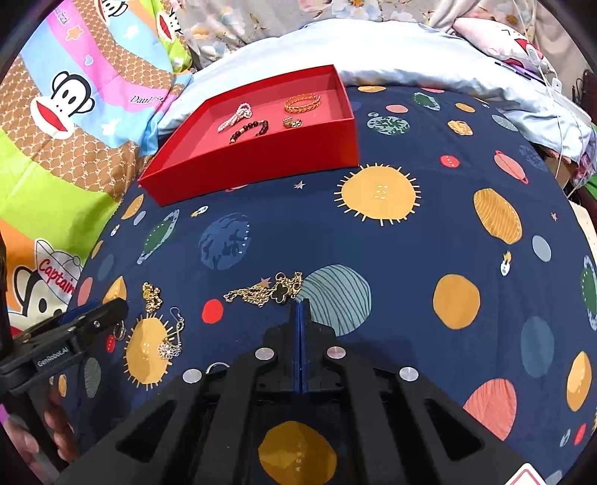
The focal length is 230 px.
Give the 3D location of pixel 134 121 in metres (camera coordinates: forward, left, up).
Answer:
(0.371, 0.386, 0.303)

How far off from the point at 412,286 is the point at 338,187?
0.334 ft

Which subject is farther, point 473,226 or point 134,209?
point 134,209

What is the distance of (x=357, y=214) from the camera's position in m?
0.17

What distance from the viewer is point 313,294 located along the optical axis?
146 millimetres

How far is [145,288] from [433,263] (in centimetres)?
24.4

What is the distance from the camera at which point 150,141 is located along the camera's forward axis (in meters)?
0.39

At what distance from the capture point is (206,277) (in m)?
0.17

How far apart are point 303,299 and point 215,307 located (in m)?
0.07

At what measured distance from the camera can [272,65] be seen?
405mm

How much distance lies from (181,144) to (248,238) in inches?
8.83

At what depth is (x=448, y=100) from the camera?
24.8 cm

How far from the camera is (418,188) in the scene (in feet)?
0.55

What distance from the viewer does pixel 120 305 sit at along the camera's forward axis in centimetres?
14.3

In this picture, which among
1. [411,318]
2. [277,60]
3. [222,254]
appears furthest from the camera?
[277,60]

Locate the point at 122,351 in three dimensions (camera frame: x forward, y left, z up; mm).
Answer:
(155, 167, -95)

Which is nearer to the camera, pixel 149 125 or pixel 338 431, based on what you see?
pixel 338 431
